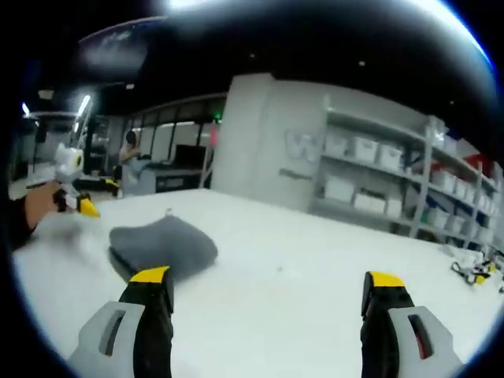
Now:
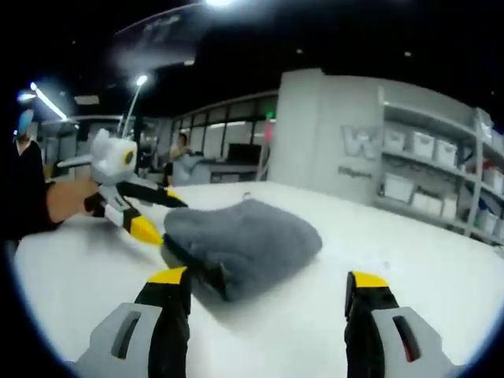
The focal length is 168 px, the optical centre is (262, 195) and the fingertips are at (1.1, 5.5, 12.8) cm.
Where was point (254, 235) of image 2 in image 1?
[163, 247]
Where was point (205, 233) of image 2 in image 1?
[134, 246]
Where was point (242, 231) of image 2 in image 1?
[157, 244]
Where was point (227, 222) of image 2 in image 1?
[150, 237]
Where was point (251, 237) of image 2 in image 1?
[161, 249]
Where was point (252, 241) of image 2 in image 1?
[161, 252]
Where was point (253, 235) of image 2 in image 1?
[163, 247]
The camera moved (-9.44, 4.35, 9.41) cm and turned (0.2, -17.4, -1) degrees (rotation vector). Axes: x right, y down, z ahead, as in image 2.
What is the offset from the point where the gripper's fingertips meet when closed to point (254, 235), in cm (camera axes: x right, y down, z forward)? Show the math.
Match in image 1: (163, 247)
Lens distortion: too large to triangulate
Depth by eye ≈ 17.6 cm
Right of the camera = (x − centre x) × depth ÷ focal length = (254 − 262) × 17.6 ÷ 168 = -0.8 cm
Down from the camera = (y − centre y) × depth ÷ focal length = (235 − 195) × 17.6 ÷ 168 = 4.2 cm
Offset = (right, down, depth) − fingertips = (-0.8, 4.2, 17.6) − (1.1, 5.5, 12.8) = (-1.9, -1.3, 4.8) cm
Between the fingers? no
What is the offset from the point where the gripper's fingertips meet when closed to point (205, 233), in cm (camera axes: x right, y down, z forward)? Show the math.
Match in image 1: (134, 246)
Lens distortion: too large to triangulate
Depth by eye ≈ 15.9 cm
Right of the camera ≈ -5.8 cm
Down from the camera ≈ 3.8 cm
Offset = (right, down, depth) − fingertips = (-5.8, 3.8, 15.9) − (1.1, 5.5, 12.8) = (-6.9, -1.7, 3.1) cm
Between the fingers? no
